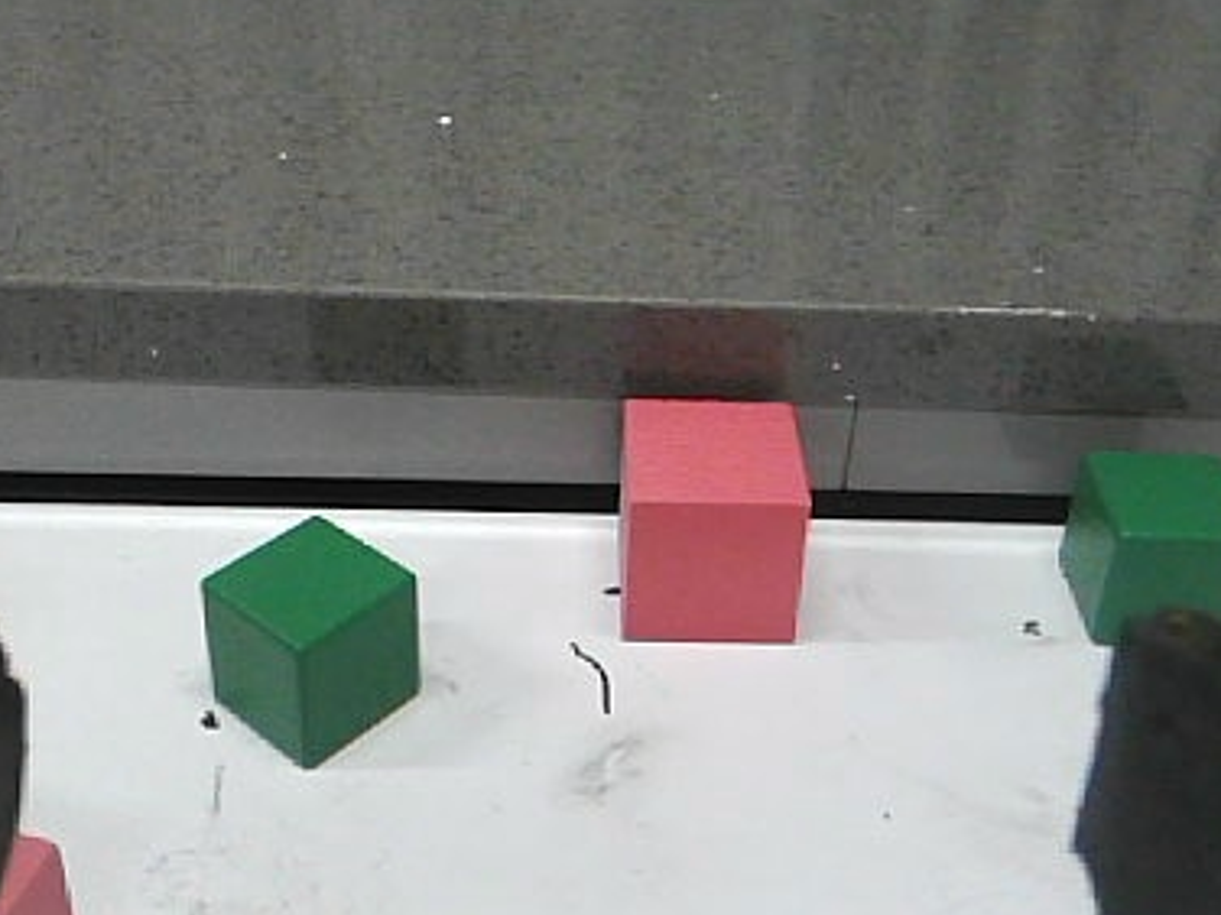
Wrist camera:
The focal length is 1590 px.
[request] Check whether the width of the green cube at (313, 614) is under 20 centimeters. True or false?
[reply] true
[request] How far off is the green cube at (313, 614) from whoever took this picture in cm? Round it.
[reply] 47
